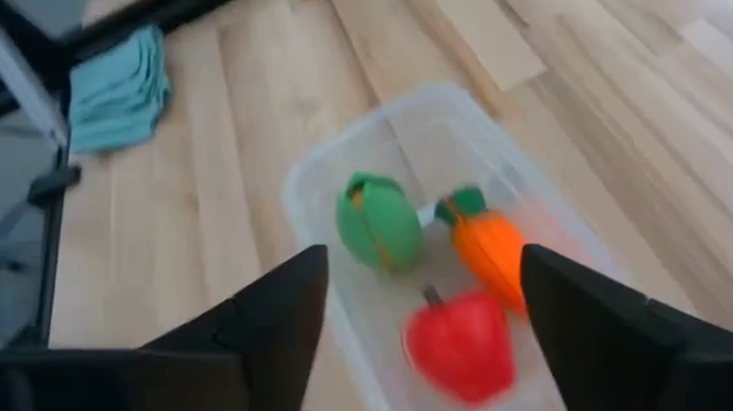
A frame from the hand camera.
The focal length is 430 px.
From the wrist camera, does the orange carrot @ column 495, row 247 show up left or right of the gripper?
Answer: right
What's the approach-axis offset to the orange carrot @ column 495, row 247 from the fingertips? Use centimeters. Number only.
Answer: 11.6
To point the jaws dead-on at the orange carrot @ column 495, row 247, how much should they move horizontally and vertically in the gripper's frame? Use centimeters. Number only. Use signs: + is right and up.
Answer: [4.8, -5.9]
